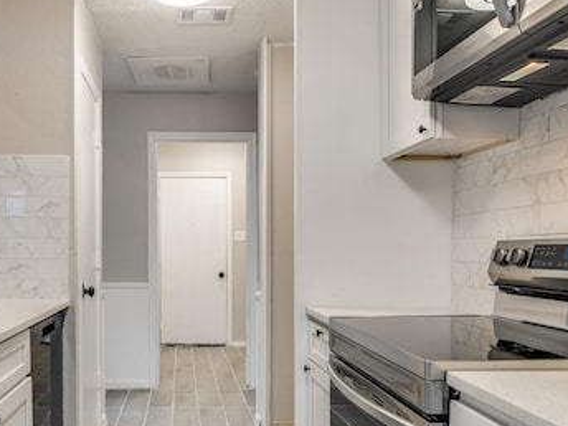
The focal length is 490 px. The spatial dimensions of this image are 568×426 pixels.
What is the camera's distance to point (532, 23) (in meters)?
1.29

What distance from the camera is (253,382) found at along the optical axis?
3.92 meters

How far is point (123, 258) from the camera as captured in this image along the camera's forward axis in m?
3.70

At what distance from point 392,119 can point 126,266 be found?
2.39 metres

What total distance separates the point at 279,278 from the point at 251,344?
1.14 meters

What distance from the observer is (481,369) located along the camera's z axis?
108cm

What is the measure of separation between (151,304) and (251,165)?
1346mm

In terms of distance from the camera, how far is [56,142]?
7.45 feet

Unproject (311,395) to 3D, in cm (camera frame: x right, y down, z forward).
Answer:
(11, 75, 204)

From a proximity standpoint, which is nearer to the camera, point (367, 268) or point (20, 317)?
point (20, 317)

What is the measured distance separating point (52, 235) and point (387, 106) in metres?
1.60

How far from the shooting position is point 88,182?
2.60 m

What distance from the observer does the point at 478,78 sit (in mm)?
1629

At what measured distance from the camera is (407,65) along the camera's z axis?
2.03 meters

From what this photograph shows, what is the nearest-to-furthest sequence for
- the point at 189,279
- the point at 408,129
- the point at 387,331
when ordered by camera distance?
the point at 387,331 < the point at 408,129 < the point at 189,279

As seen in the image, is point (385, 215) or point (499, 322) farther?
point (385, 215)

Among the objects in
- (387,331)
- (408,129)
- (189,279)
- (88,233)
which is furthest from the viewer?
(189,279)

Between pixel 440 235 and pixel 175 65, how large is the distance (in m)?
2.11

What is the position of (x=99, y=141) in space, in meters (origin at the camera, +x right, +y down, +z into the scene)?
(-1.13, -0.44, 2.94)

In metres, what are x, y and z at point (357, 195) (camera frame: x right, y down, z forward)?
(0.30, -0.07, 2.24)

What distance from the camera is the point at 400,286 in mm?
2229

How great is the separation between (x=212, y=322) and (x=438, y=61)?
4487 millimetres

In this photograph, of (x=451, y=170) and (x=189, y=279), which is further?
(x=189, y=279)
